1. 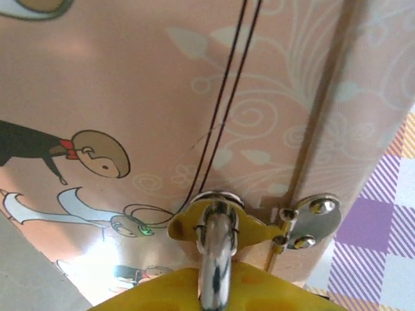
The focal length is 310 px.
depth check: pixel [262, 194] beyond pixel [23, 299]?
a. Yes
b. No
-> b
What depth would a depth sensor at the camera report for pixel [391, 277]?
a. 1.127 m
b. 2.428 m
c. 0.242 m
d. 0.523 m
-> d
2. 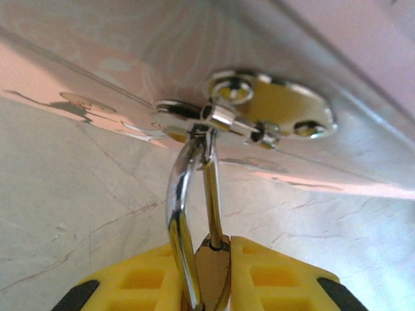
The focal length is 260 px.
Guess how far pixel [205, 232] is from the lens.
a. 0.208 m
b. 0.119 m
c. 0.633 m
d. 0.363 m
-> b
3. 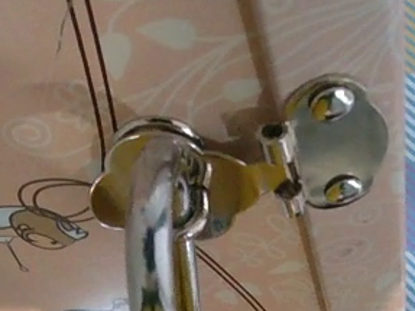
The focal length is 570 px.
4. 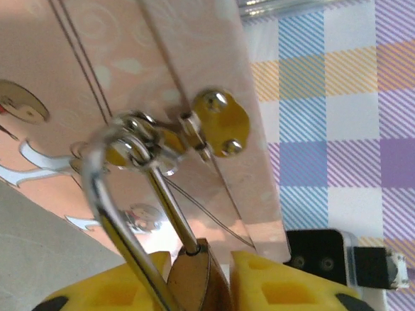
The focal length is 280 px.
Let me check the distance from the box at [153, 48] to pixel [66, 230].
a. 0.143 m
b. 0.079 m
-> a
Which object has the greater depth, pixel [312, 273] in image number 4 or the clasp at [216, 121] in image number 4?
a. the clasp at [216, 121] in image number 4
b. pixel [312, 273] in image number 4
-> b
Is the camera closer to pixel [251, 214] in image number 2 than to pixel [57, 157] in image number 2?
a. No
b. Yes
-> a
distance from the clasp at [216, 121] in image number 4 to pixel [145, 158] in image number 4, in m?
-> 0.020 m
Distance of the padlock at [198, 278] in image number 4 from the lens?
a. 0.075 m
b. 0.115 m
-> a
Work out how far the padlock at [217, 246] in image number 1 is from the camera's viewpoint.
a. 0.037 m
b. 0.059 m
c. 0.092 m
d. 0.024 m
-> b
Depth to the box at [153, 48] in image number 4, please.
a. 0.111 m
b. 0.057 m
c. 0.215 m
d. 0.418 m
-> b
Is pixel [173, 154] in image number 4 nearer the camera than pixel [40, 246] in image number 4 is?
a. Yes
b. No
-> a
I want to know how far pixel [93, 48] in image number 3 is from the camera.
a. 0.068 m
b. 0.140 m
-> a
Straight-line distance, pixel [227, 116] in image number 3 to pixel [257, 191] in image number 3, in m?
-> 0.012 m
